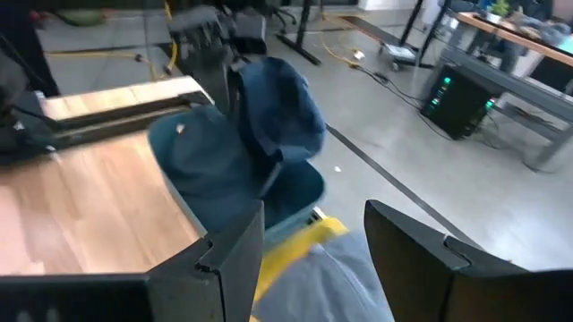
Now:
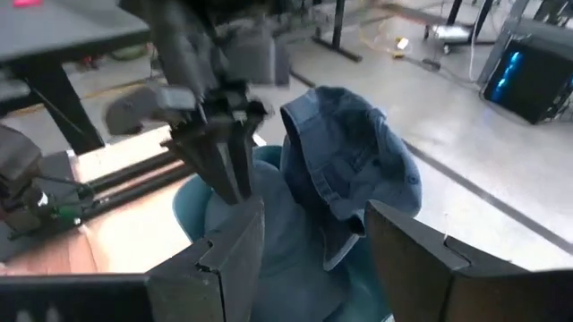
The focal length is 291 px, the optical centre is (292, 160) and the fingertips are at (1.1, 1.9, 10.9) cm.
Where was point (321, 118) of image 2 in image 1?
[263, 78]
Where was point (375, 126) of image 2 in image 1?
[299, 89]
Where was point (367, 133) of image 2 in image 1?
[293, 95]
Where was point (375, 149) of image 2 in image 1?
[297, 106]
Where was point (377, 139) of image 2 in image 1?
[299, 99]
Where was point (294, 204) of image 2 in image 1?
[241, 147]
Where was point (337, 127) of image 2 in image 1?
[274, 88]
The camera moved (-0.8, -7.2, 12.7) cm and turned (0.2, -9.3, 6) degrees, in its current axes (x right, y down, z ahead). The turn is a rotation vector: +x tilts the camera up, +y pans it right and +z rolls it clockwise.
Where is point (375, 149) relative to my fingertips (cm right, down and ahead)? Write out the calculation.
Match in image 1: (297, 106)
Lens distortion: small
With the camera's turn undone = (297, 106) rotated by (-0.2, 9.3, -6) degrees = (339, 104)
Shift in y = 104 - 149 = -45 px
Pixels from centre = 104 - 160 = -56 px
Depth = (focal length * move down - pixels from centre * move ahead) / shift = (291 * (-7.2) - (-56) * 12.7) / (-45) = (-2095.2 - (-711.2)) / (-45) = -1384 / (-45) = 30.8 cm
Right of the camera = (x - centre x) * depth / focal length = (375 - 292) * 30.8 / 291 = 8.8 cm
Down from the camera = (y - centre y) * depth / focal length = (149 - 160) * 30.8 / 291 = -1.2 cm
From the fingertips = (right, down, depth) - fingertips = (8.8, -1.2, 30.8) - (1.1, 1.9, 10.9) = (7.7, -3.1, 19.9) cm
Between the fingers? no
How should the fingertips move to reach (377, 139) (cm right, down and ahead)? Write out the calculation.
Match in image 1: (299, 99)
Lens distortion: small
With the camera's turn undone = (299, 99) rotated by (-0.2, 9.3, -6) degrees = (340, 96)
Shift in y = 96 - 139 = -43 px
Pixels from centre = 96 - 160 = -64 px
Depth = (focal length * move down - pixels from centre * move ahead) / shift = (291 * (-7.2) - (-64) * 12.7) / (-43) = (-2095.2 - (-812.8)) / (-43) = -1282.4 / (-43) = 29.8 cm
Right of the camera = (x - centre x) * depth / focal length = (377 - 292) * 29.8 / 291 = 8.7 cm
Down from the camera = (y - centre y) * depth / focal length = (139 - 160) * 29.8 / 291 = -2.2 cm
From the fingertips = (right, down, depth) - fingertips = (8.7, -2.2, 29.8) - (1.1, 1.9, 10.9) = (7.6, -4.1, 18.9) cm
Between the fingers? no
